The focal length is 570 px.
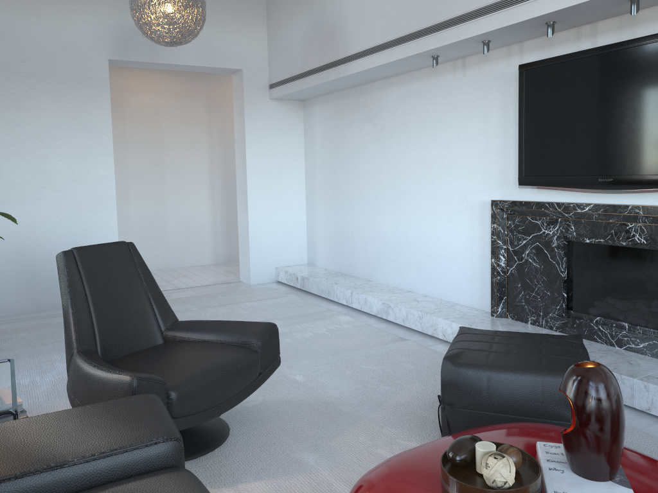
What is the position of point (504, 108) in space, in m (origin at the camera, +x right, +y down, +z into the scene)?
(1.12, -0.74, 3.64)

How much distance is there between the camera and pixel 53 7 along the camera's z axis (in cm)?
479

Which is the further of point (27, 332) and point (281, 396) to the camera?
point (27, 332)

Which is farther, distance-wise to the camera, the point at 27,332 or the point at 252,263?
the point at 252,263

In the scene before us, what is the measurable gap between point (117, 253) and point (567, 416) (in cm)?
201

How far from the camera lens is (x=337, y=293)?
15.9ft

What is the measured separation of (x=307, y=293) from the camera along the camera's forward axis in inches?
210

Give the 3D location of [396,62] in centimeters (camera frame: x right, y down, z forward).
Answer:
(48, -114, 404)

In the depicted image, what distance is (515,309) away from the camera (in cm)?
362

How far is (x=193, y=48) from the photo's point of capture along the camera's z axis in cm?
540

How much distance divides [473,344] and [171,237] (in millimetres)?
5261

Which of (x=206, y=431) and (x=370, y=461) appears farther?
(x=206, y=431)

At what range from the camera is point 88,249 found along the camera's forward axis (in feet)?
8.28

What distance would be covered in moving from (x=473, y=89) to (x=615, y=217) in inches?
53.3

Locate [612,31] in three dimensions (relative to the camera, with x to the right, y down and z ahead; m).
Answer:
(1.48, -1.00, 2.97)

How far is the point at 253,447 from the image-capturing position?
2307mm

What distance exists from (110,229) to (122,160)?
5.85 feet

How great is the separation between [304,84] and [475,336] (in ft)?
10.7

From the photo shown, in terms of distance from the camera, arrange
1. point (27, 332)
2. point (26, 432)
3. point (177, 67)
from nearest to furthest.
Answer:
point (26, 432), point (27, 332), point (177, 67)

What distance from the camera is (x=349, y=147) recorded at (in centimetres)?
527

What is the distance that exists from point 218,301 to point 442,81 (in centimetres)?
267

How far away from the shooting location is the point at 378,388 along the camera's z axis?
2940 mm

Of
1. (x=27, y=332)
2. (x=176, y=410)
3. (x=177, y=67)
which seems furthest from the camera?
(x=177, y=67)
